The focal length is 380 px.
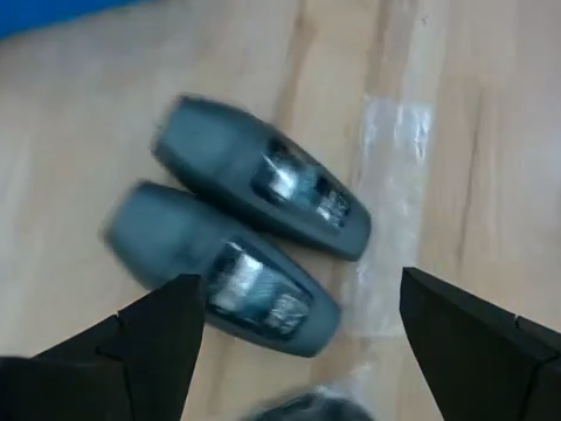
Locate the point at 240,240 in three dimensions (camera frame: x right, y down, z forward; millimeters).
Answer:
(-16, 12, 148)

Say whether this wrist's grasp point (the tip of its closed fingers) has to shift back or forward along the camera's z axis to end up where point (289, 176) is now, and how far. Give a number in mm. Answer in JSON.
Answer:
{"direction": "forward", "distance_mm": 50}

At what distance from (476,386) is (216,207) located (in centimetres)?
11.4

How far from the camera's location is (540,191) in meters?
0.226

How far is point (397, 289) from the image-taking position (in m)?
0.197

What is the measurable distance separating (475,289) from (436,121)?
3.79 inches

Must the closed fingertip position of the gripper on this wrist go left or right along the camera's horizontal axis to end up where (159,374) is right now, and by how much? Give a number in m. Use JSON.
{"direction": "left", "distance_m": 0.029}

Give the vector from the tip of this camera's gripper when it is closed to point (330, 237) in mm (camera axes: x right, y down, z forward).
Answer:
(16, -8, 58)

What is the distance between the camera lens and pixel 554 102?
24.2cm

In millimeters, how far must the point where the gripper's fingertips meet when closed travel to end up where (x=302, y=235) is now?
57

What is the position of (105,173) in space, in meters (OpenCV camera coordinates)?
(-0.086, -0.018, 0.182)

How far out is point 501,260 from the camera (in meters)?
0.212

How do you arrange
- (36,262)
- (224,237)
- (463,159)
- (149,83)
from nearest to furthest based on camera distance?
(224,237) < (36,262) < (149,83) < (463,159)

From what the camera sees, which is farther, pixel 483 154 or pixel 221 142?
pixel 483 154

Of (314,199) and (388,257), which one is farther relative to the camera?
(388,257)

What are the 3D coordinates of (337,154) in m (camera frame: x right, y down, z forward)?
(0.030, -0.030, 0.206)

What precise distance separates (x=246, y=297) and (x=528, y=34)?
0.250 metres

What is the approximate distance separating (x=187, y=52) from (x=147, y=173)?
2.79 inches

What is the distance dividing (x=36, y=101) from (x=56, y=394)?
18.6 centimetres

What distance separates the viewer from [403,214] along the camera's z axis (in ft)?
0.676

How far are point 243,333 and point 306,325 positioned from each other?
0.027 m

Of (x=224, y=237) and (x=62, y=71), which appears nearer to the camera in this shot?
(x=224, y=237)

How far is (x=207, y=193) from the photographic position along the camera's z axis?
6.25 inches

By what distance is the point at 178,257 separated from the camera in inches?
5.58

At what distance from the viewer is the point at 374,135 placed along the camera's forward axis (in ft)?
0.695

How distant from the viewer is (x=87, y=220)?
17.6cm

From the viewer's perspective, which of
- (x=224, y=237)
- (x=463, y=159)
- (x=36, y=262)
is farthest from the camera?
(x=463, y=159)
